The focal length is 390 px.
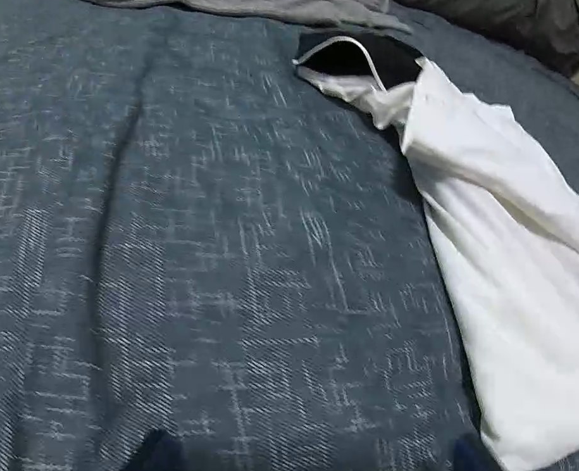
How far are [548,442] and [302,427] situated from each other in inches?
4.39

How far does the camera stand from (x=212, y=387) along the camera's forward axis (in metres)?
0.124

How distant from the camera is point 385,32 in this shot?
0.513m

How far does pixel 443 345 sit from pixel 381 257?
51 mm

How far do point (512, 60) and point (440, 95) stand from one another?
2.220ft

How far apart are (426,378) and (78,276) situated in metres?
0.147

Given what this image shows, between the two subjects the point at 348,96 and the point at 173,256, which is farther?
the point at 348,96

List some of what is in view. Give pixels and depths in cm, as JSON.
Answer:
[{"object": "bed", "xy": [59, 273], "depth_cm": 13.5}]

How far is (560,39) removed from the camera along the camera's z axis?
725 mm

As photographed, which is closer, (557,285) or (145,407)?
(145,407)

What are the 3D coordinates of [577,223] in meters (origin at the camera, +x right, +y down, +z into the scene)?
(0.181, -0.019, 0.205)

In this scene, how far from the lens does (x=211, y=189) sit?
0.605ft

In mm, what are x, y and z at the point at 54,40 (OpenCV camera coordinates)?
(-209, -191, 280)

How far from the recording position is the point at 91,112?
0.682 ft

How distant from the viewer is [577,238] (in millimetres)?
202

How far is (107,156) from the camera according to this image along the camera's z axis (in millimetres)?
184

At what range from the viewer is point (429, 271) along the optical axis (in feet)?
0.629
